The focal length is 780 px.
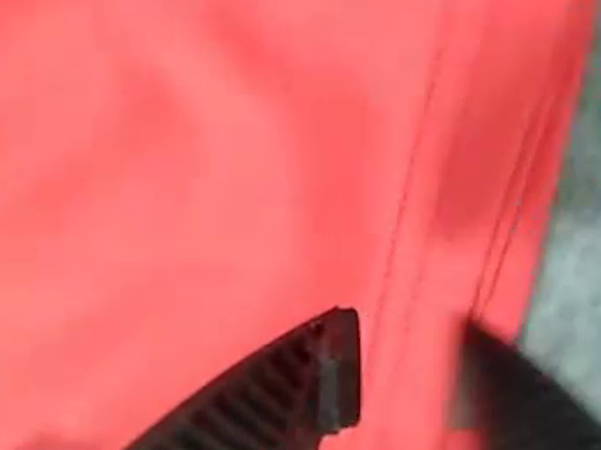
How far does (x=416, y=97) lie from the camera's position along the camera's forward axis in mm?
128

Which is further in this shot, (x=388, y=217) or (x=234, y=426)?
(x=388, y=217)

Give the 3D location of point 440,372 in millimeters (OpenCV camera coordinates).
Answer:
(28, 30, 155)

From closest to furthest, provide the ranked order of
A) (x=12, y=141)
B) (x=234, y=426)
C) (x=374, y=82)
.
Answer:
(x=234, y=426) → (x=374, y=82) → (x=12, y=141)

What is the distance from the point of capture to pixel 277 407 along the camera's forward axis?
0.356 ft

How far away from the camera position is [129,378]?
0.572 feet

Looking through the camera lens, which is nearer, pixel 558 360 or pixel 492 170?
pixel 492 170

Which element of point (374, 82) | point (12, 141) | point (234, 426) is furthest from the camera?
point (12, 141)

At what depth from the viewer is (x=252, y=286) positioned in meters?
0.153

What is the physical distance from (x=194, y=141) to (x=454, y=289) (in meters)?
0.055

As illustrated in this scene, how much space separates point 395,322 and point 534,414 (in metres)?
0.050

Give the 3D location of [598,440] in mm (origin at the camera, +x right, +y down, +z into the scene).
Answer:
(37, 27, 95)

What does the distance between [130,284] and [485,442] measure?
3.40 inches

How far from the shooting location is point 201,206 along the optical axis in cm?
14.9

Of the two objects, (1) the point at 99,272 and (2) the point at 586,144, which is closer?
(2) the point at 586,144

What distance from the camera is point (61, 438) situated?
0.183 metres

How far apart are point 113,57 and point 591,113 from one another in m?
0.084

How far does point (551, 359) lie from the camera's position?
0.515ft

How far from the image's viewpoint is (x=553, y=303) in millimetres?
150

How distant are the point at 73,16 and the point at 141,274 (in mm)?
50

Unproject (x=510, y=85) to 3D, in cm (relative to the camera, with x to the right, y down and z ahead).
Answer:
(3.4, -2.3, 12.4)

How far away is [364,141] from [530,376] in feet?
0.160

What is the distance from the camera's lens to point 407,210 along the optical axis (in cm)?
13.8
